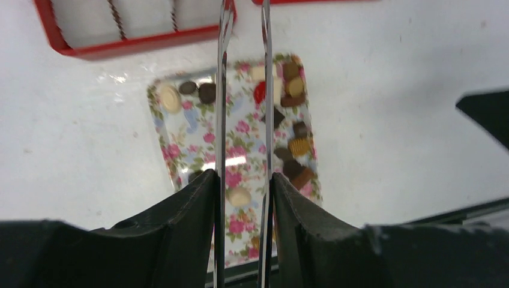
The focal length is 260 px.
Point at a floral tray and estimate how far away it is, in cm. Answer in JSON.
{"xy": [184, 125], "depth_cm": 36.0}
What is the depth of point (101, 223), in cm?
37.3
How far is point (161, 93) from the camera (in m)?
0.336
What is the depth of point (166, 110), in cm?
34.2
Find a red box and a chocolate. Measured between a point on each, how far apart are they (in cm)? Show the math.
Red box: at (133, 45), depth: about 28.6 cm
Chocolate: at (207, 87), depth: about 34.2 cm
Difference in the image plane: about 8.0 cm
Depth difference = 34.2 - 28.6 = 5.6 cm
Distance = sqrt(difference in the image plane^2 + depth difference^2) = sqrt(8.0^2 + 5.6^2) = 9.8 cm
